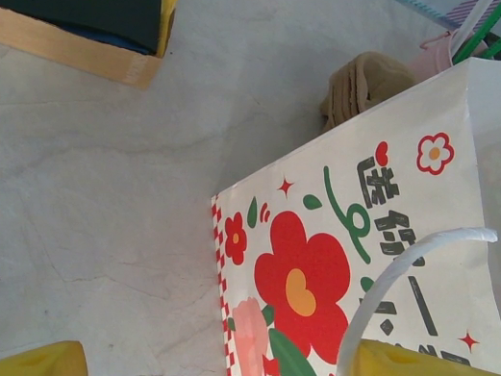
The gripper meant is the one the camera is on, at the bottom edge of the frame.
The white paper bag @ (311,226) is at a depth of 0.24 m.
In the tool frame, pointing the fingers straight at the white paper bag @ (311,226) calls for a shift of 0.06 m to the right and 0.04 m down.
